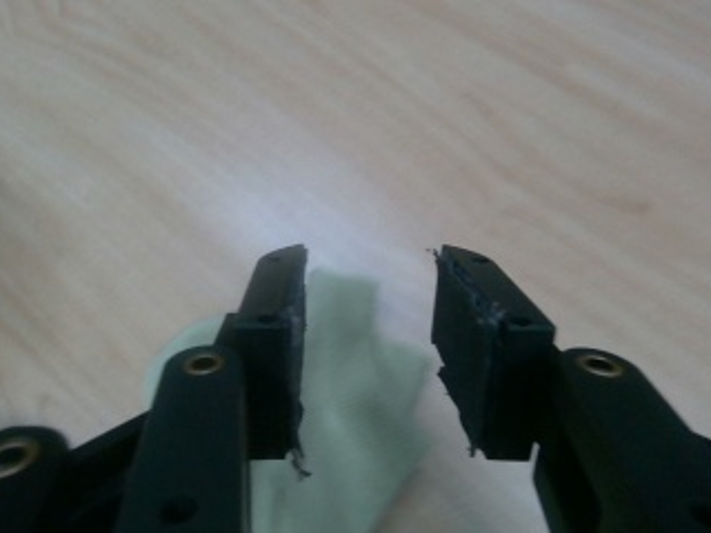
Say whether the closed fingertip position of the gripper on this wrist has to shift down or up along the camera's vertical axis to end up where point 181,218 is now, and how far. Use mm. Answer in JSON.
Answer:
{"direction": "up", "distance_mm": 28}

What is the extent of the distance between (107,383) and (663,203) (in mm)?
242

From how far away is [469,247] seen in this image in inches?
7.98

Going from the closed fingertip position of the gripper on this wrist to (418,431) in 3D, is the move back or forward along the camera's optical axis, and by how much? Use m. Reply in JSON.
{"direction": "forward", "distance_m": 0.053}

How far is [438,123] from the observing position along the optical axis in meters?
0.235

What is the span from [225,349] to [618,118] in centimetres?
24.5

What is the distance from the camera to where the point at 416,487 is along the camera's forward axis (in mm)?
157

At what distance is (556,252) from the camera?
206 mm

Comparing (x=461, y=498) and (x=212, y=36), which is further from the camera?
(x=212, y=36)

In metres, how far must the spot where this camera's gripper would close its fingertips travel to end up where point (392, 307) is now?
0.075

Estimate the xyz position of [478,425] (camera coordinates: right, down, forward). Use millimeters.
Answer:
(20, 26, 80)

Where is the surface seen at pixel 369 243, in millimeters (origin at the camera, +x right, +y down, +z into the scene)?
(6, -10, 198)

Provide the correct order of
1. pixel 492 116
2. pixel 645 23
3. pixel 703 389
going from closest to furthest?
pixel 703 389 < pixel 492 116 < pixel 645 23

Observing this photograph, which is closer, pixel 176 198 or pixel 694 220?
pixel 176 198

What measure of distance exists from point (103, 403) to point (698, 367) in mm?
215

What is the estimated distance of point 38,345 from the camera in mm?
163

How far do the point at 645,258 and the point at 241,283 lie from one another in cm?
16.7

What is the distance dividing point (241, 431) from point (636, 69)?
0.964 ft

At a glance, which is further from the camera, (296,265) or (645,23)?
(645,23)

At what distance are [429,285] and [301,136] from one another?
0.092 m

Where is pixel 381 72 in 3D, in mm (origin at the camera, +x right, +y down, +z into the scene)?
(13, -100, 248)

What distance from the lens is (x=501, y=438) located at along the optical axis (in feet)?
0.260

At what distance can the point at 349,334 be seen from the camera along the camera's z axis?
7.05 inches

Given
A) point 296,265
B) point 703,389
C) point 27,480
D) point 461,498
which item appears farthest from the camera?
point 703,389

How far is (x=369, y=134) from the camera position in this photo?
0.744 ft

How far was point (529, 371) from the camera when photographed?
0.076m

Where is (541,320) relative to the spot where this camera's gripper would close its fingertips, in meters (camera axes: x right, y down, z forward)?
(0.027, 0.000, -0.036)
